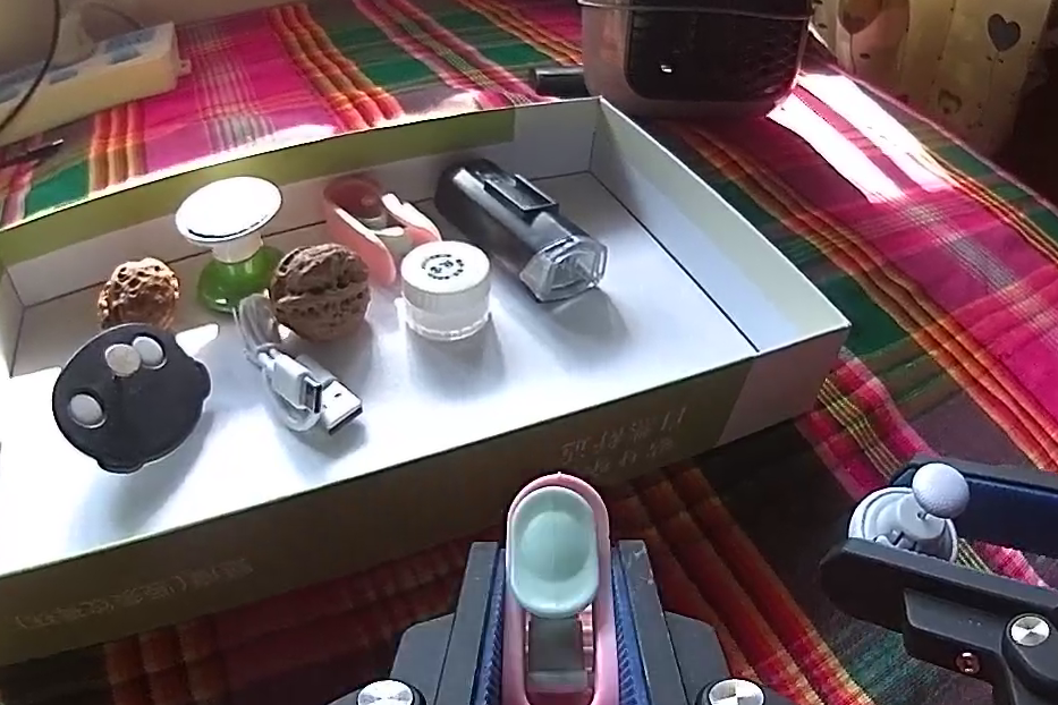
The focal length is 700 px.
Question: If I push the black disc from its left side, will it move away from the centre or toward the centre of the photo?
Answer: toward the centre

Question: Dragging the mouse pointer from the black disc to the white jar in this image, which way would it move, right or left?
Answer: right

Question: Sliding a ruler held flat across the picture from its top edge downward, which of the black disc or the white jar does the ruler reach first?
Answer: the white jar

